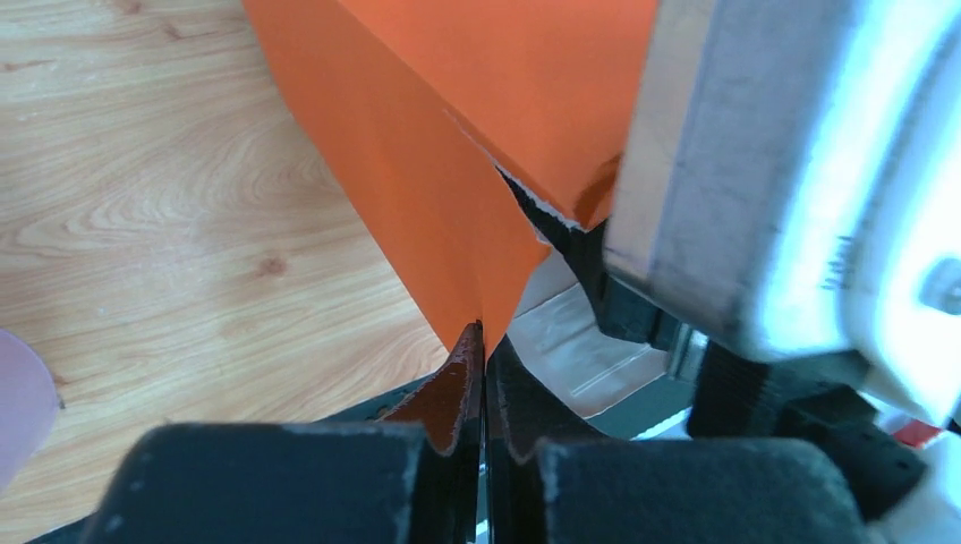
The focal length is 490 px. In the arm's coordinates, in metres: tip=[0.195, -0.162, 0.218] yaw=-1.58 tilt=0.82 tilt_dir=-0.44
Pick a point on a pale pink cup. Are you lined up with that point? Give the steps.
Pale pink cup: pixel (28, 393)
Where the gripper would land, going straight down: (359, 253)
Error right in the image ≈ -0.181 m
Error up in the image ≈ -0.068 m
Image right, in the arm's axes = (cos(yaw), sin(yaw)) = (cos(-1.58), sin(-1.58)) = (-0.009, -1.000)
Image up, in the arm's axes = (-sin(yaw), cos(yaw)) = (1.000, -0.009)
Move = error right * image right + error up * image up = -0.181 * (-0.009, -1.000) + (-0.068) * (1.000, -0.009) = (-0.066, 0.182) m
Goal = tip + move = (0.195, -0.162) + (-0.066, 0.182) = (0.129, 0.020) m
Distance to move = sqrt((-0.066)^2 + 0.182^2) = 0.194 m
Lined up (within 0.02 m)? 0.194 >= 0.02, so no
